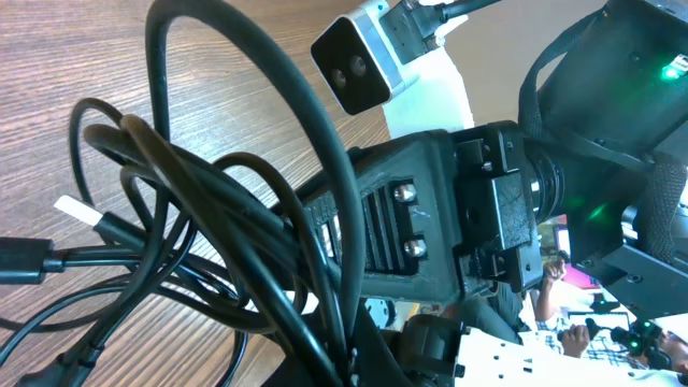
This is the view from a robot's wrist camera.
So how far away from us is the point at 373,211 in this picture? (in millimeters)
126 millimeters, roughly.
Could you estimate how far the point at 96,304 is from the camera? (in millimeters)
About 247 millimeters from the camera.
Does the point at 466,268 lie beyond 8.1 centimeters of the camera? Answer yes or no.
Yes
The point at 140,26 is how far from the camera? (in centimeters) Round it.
The point at 140,26 sits about 29 centimeters away.
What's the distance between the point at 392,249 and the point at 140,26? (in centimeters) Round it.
About 30 centimeters, straight-line.
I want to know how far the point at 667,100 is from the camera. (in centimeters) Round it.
14 centimeters or so.
